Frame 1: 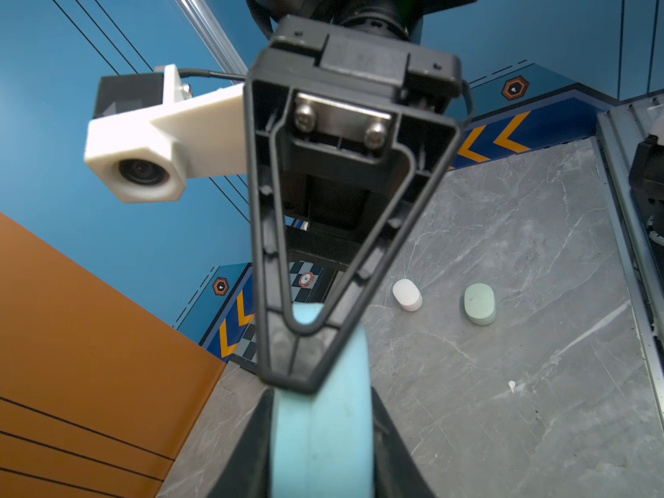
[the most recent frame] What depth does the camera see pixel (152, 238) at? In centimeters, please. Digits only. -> 59.3
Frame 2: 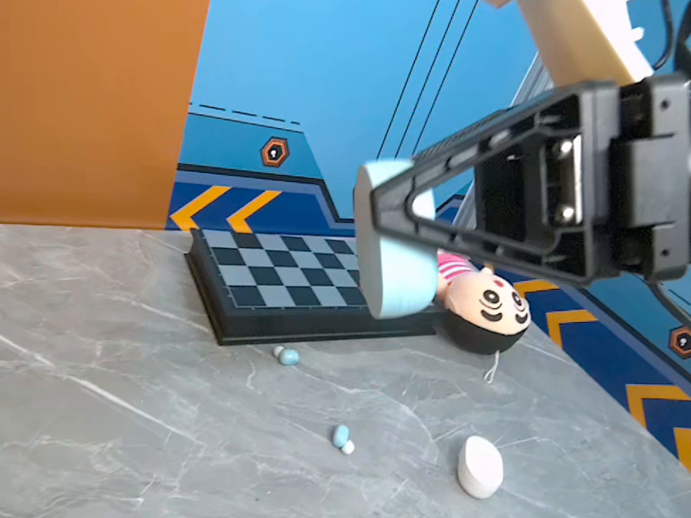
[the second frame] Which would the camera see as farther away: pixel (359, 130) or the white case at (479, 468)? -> pixel (359, 130)
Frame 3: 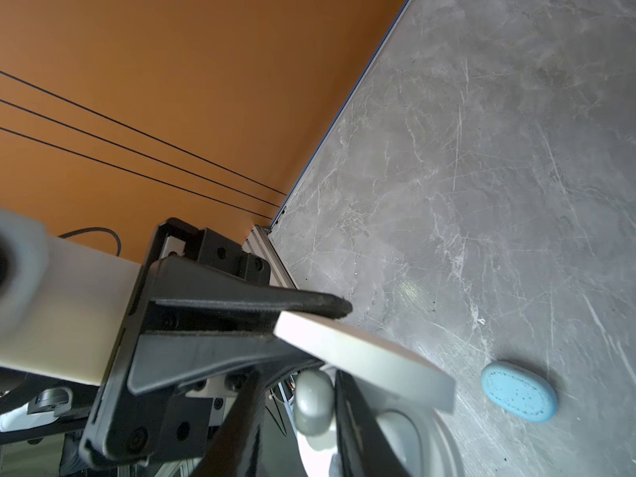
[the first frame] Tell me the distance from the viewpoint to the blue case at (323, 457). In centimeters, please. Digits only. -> 6.4
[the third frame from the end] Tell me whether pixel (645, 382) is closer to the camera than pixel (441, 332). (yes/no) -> yes
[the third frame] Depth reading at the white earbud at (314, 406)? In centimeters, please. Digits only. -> 9.3
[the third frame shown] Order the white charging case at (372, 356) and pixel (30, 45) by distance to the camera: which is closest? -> white charging case at (372, 356)
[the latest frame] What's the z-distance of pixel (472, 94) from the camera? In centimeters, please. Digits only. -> 38.2
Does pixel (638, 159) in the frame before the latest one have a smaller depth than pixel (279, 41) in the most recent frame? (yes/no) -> yes
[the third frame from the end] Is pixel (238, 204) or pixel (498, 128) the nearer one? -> pixel (498, 128)
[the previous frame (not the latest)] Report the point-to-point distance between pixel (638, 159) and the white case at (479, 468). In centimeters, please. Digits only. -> 40.0
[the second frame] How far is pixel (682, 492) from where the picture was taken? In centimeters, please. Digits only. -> 63.9
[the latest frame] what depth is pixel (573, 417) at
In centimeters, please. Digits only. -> 26.9
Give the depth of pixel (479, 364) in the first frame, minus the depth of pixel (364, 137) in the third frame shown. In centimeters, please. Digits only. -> -9.3
